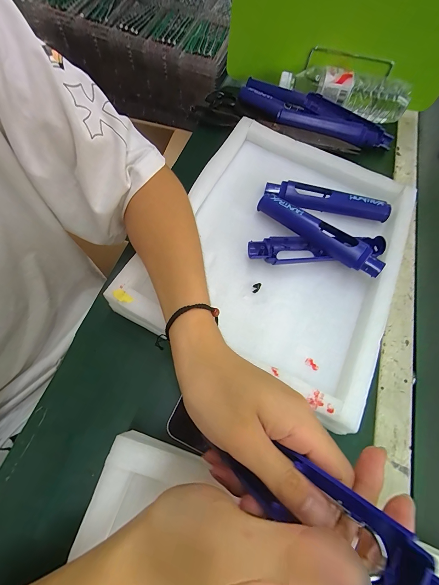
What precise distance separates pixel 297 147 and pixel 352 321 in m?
0.28

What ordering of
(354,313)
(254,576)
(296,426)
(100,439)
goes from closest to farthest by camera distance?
1. (254,576)
2. (296,426)
3. (100,439)
4. (354,313)

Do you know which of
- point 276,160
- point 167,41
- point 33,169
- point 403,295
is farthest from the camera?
point 167,41

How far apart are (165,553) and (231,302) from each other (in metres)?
0.22

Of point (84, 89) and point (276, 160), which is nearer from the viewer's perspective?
point (84, 89)

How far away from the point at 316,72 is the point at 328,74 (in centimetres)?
3.4

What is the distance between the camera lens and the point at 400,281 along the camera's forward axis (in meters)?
0.37

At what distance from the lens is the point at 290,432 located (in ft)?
0.54

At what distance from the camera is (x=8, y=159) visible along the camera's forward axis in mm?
229

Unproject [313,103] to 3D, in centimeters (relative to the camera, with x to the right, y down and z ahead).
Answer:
(16.3, -32.7, 46.5)

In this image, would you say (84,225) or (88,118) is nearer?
(88,118)

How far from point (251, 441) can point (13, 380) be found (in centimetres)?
40.0

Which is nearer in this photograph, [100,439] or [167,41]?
[100,439]

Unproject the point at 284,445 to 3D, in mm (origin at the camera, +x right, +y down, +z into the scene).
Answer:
(41, 97, 170)

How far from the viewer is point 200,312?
0.21 metres

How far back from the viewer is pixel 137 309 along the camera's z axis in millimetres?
279

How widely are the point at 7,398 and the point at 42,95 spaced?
1.284 feet

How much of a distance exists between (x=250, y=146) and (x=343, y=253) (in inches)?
9.48

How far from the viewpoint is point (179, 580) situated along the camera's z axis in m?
0.14

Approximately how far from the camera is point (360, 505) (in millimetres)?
139

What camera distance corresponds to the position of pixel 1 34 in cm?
19.4

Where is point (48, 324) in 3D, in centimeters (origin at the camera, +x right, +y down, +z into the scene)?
(-27.5, 5.1, 43.2)

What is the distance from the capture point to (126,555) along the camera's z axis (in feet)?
0.49
